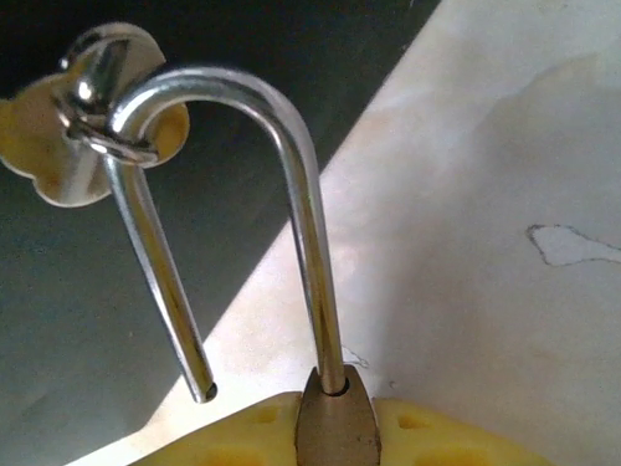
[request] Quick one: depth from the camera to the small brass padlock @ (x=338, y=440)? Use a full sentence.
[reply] The camera sees the small brass padlock @ (x=338, y=440) at a depth of 7.6 centimetres.
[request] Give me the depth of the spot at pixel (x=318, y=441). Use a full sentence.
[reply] The distance between the camera and the spot at pixel (x=318, y=441) comes out to 7.6 centimetres.
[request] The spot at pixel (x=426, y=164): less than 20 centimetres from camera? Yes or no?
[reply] yes
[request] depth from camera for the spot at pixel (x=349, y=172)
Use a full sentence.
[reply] The image puts the spot at pixel (x=349, y=172) at a depth of 10.4 centimetres.
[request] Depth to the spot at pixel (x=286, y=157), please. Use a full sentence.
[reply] The camera sees the spot at pixel (x=286, y=157) at a depth of 6.7 centimetres.
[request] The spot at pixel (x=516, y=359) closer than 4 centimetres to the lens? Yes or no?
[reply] no
